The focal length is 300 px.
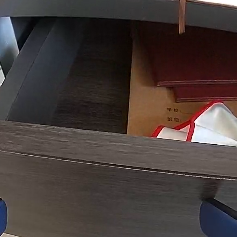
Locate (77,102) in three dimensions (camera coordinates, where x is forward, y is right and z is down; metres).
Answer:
(0.329, -0.044, -0.017)

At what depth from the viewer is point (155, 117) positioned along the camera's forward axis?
0.298 meters

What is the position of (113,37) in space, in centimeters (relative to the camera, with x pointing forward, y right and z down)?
(39.5, -0.7, -10.9)

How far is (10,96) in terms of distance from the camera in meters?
0.217

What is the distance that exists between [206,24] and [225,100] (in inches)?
5.03

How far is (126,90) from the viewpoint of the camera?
0.337m

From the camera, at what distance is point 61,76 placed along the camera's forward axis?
33.4cm

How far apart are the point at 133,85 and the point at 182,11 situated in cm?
14.2

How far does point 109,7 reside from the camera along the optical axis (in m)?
0.205

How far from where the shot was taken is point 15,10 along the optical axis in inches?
8.51

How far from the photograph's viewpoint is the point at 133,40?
14.56 inches

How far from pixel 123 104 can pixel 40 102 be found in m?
0.092

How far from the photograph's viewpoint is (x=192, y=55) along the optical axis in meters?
0.341

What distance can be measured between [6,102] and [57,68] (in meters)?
0.110

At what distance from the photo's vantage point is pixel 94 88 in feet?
1.122

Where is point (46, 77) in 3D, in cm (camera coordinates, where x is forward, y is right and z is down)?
(28.3, -6.9, -4.0)
